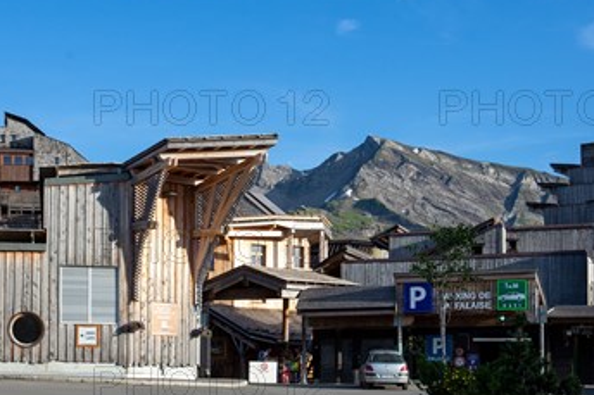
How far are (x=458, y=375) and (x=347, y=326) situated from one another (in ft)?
108

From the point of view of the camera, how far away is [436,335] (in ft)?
169

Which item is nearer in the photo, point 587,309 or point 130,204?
point 130,204

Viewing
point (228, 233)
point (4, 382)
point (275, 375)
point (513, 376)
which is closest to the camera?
point (513, 376)

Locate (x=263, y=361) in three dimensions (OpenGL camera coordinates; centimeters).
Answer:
(-129, -628, -4698)

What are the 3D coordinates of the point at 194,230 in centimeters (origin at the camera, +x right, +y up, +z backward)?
(-357, -114, -4239)

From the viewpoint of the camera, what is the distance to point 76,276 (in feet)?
132

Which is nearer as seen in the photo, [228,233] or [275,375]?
[275,375]

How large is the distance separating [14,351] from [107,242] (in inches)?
181

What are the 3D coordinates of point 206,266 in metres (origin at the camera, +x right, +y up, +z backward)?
(-3.19, -2.43, -42.98)

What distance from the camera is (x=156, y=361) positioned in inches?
1608

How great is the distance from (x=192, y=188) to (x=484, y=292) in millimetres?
12766

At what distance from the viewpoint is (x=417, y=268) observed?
4888 centimetres

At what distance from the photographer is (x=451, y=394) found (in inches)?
757

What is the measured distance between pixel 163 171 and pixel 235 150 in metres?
2.55

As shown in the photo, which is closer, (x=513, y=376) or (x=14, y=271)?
(x=513, y=376)

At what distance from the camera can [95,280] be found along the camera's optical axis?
40263 millimetres

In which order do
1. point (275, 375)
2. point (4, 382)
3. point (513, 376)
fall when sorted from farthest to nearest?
point (275, 375)
point (4, 382)
point (513, 376)

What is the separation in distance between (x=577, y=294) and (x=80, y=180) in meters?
23.8

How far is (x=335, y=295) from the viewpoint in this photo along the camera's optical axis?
5071 cm

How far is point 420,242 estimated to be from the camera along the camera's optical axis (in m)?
66.0

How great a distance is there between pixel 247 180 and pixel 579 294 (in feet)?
60.3

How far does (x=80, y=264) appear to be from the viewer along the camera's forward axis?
40.1 metres
